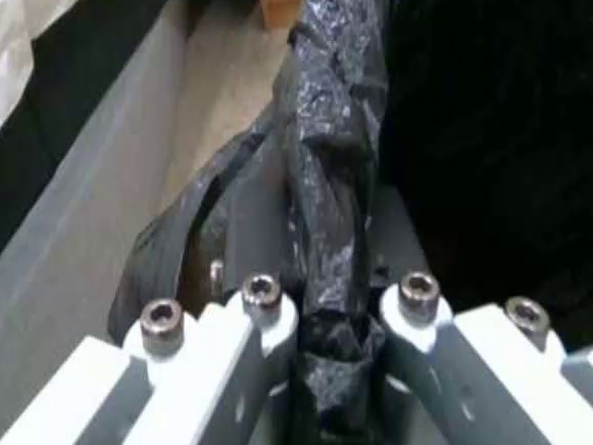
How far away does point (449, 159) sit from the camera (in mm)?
205

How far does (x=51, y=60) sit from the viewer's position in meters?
0.55

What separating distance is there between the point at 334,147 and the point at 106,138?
58.6 cm

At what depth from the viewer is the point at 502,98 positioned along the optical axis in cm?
19.1

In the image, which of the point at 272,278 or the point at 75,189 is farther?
the point at 75,189

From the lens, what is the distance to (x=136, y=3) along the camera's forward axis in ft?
2.46

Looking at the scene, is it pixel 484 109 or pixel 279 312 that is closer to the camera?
pixel 279 312

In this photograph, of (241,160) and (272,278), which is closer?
(272,278)

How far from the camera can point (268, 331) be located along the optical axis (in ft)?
0.31

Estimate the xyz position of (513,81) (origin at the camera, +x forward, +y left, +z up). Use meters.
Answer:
(0.187, -0.080, 0.039)

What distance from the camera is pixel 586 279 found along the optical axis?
0.689 feet

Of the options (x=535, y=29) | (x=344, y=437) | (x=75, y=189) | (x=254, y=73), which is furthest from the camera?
(x=254, y=73)

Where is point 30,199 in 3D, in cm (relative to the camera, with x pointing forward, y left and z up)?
(52.2, 29.3, 1.8)

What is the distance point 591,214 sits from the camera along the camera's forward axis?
0.21 metres

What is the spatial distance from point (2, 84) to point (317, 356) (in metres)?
0.42

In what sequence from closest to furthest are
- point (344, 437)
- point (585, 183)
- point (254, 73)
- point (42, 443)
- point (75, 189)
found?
point (42, 443)
point (344, 437)
point (585, 183)
point (75, 189)
point (254, 73)

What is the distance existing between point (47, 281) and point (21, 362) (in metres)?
0.07

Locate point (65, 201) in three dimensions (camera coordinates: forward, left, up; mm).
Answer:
(543, 262, 17)

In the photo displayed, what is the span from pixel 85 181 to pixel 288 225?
1.734 ft

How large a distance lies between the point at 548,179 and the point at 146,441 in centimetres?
18.6

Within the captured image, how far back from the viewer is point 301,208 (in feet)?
0.33

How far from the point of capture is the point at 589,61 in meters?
0.18

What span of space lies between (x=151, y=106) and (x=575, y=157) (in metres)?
0.67
